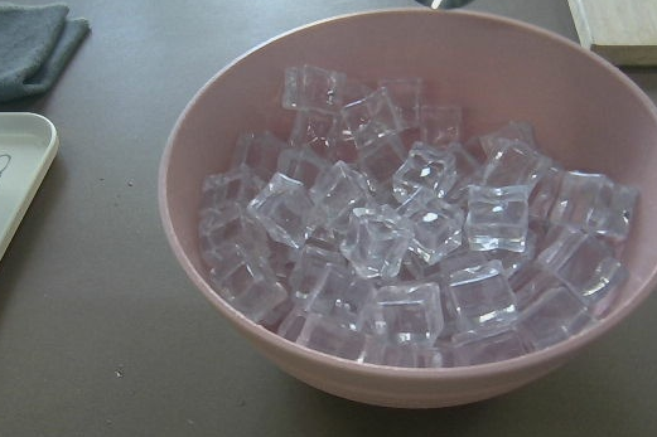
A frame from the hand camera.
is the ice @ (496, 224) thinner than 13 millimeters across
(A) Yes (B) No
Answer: B
